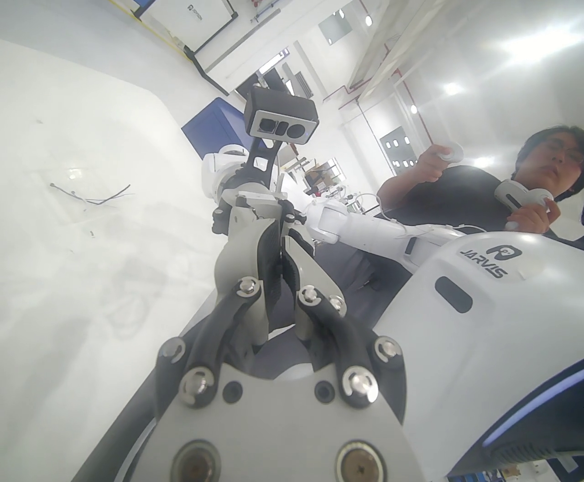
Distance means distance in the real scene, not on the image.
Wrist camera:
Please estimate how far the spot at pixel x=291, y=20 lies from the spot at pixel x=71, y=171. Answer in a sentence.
I'd say 470.5 cm.
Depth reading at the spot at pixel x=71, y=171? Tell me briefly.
33.3 cm.
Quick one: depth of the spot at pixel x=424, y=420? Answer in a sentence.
The spot at pixel x=424, y=420 sits about 24.6 cm away.
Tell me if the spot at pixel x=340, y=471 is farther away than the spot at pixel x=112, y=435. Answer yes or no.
no
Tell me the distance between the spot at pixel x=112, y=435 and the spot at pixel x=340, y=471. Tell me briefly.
Just about 32.7 cm.
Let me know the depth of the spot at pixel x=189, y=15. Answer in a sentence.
Its depth is about 291.9 cm.
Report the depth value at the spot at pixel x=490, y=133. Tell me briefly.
Maybe 429.9 cm.
